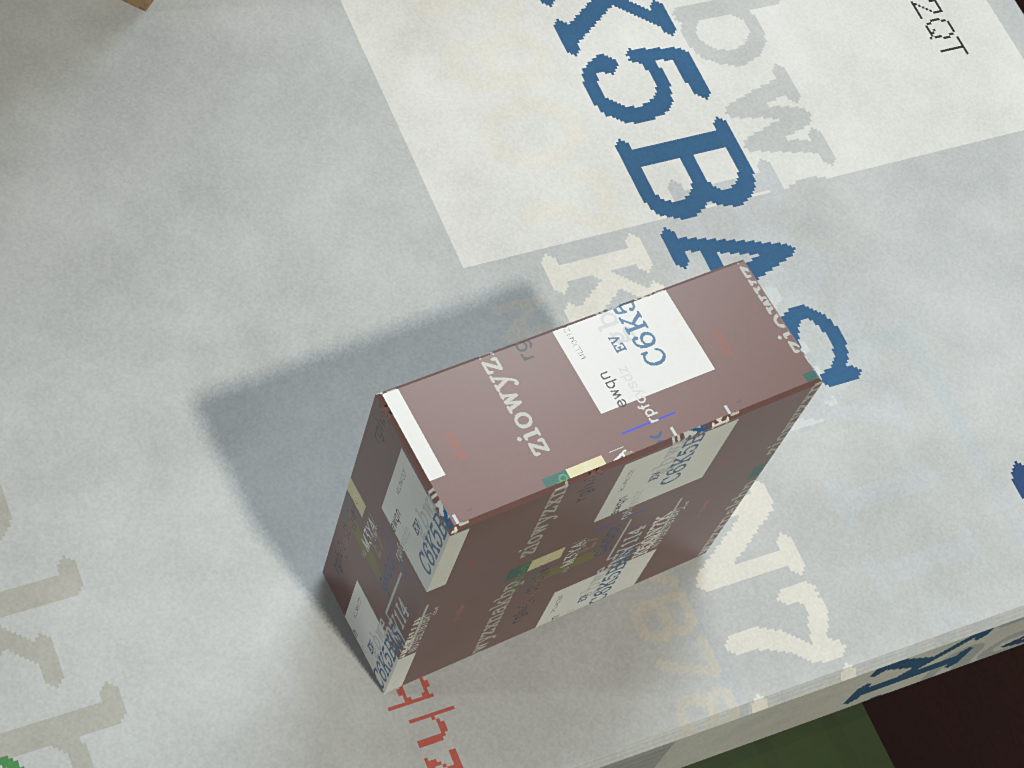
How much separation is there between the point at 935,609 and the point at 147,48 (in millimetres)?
219

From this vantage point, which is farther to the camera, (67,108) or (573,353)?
(67,108)

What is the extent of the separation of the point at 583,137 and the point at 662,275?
4.1 cm

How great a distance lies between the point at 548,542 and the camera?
35.7 cm

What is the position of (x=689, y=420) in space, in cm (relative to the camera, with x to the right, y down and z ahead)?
(3.1, 0.6, 34.5)

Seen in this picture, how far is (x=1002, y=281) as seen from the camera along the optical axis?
0.47 m

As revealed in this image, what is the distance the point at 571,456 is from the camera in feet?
1.10

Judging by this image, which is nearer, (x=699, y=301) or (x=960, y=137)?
(x=699, y=301)

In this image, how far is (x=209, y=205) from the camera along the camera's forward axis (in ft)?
1.44

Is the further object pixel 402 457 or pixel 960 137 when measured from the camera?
pixel 960 137

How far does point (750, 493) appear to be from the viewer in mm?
430

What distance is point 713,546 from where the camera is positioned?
0.42 m

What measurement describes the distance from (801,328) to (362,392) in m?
0.10

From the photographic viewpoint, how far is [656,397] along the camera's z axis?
0.35 m

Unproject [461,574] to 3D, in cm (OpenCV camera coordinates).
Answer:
(-0.9, 3.4, 34.8)

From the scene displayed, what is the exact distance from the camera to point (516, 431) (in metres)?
0.34

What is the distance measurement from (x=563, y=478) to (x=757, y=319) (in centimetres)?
5.2

